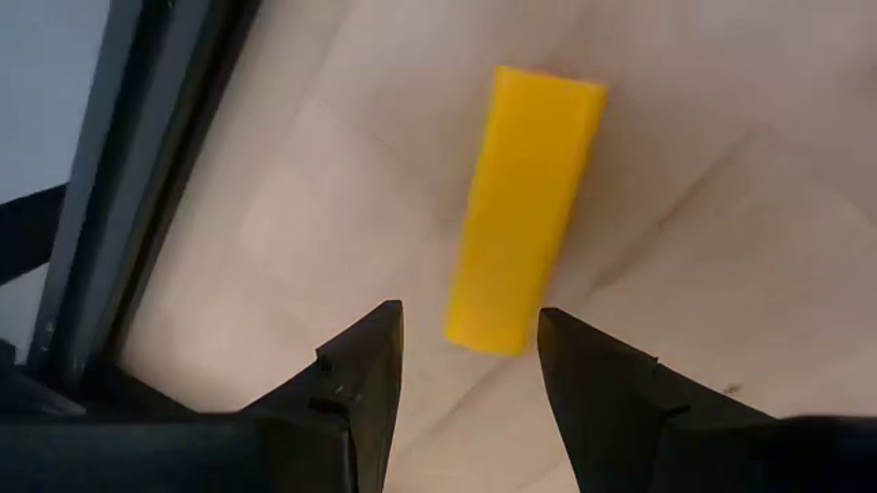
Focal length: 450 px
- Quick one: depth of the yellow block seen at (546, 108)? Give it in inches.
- Estimated at 3.7 inches.
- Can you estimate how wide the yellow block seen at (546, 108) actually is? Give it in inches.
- Just about 0.9 inches.
